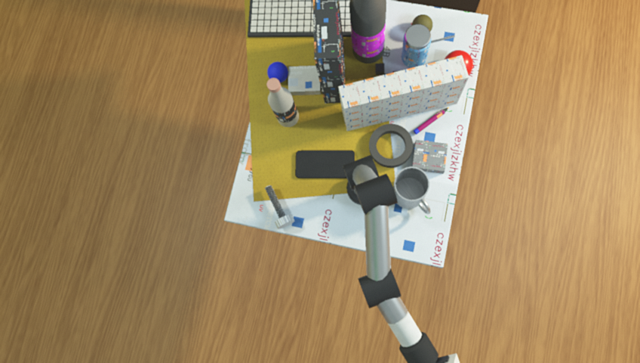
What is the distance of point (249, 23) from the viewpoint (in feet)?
5.033

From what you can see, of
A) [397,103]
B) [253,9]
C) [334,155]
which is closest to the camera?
[397,103]

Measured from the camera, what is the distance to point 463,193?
7.040ft

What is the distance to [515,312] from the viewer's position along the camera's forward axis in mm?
2035

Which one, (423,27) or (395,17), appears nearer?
(423,27)

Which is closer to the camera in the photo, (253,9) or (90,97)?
(253,9)

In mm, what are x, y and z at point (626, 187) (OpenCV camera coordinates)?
(1185, 22, 2093)

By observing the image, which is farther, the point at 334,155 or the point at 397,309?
the point at 334,155

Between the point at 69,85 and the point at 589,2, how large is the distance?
7.447 ft

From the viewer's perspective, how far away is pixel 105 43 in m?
2.435

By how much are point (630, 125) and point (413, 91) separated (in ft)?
4.361

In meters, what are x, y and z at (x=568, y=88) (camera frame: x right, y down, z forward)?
(1.008, -0.375, 2.196)

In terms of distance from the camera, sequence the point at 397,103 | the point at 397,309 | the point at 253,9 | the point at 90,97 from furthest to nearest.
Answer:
the point at 90,97 > the point at 253,9 > the point at 397,103 > the point at 397,309

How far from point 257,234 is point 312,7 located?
3.257 ft

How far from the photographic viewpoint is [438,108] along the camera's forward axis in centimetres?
144.4

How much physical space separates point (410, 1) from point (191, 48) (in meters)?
0.976

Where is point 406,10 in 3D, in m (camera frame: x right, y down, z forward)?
(0.242, -0.478, 1.515)

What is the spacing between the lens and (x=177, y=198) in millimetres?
2251

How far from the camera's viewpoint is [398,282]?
6.881 feet

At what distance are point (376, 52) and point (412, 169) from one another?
1.120ft

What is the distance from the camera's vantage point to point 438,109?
144.6cm

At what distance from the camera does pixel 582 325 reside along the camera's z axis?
2.004 m

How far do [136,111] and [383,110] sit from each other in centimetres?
138.2
